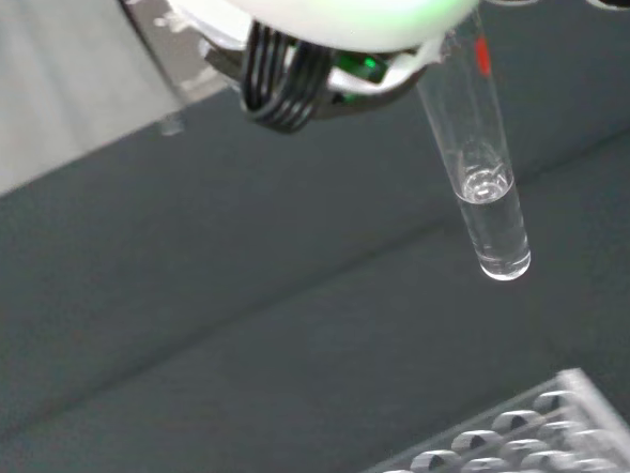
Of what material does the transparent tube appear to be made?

Glass or clear plastic

I want to know how far the rack at 500,457 is from the camera. Roughly is fine. Say it as you would aloud.

thirty-six centimetres

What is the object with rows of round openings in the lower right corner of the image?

A clear rack

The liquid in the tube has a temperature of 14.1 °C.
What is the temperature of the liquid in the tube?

14.1 °C

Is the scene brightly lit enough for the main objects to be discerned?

Yes, adequately lit

How far back from the point at 520,444 is the point at 382,271 along the optical axis? Roughly is fine. Say it as you would aloud.

seventeen centimetres

